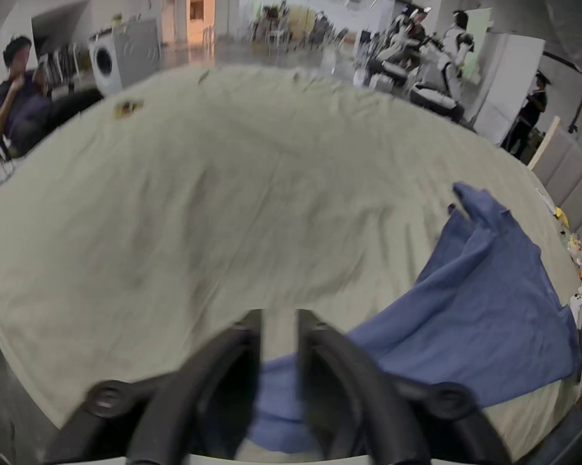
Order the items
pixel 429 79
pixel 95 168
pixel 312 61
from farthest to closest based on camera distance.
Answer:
1. pixel 312 61
2. pixel 429 79
3. pixel 95 168

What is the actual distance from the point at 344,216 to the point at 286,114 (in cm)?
29.7

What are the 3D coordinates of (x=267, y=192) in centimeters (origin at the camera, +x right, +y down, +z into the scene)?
(-3.1, -5.1, 27.7)

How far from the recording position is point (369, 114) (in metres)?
0.51

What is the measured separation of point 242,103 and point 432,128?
23.46 inches

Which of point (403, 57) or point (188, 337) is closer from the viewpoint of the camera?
point (188, 337)

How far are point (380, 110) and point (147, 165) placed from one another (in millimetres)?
632

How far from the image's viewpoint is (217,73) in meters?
0.63

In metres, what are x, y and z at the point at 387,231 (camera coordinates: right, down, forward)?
(0.125, 0.000, 0.266)

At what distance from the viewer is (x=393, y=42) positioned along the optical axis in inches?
95.04

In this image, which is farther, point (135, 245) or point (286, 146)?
point (286, 146)

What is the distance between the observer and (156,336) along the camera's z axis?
15.6 centimetres

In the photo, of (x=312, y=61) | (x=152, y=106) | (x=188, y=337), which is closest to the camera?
(x=188, y=337)

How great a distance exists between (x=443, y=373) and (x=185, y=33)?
7834 millimetres

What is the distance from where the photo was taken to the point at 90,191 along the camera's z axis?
23.6cm

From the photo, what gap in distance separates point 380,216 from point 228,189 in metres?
0.20

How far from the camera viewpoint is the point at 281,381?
152 mm

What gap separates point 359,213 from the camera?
0.28m

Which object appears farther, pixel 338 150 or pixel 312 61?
pixel 312 61

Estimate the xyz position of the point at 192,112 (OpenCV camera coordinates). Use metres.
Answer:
(-0.217, -0.263, 0.402)

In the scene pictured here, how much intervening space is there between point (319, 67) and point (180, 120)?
12.630 ft

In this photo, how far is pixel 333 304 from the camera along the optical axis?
20.2cm

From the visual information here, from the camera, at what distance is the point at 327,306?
0.20m
